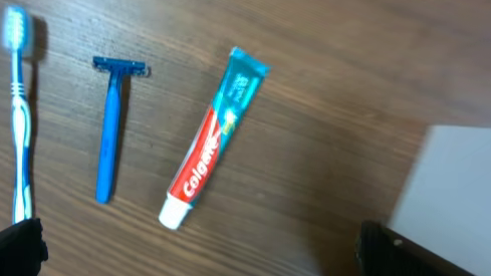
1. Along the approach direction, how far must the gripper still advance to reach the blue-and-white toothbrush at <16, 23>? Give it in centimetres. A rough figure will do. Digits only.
18
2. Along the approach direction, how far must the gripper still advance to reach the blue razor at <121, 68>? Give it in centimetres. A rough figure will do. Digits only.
17
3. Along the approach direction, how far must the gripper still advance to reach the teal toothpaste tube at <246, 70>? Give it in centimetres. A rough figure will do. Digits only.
17
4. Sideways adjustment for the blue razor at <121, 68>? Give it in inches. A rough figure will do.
2 left
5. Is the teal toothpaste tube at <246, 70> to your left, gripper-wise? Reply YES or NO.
NO
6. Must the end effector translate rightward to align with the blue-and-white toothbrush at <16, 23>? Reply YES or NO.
NO
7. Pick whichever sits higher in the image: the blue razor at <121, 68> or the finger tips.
the blue razor at <121, 68>
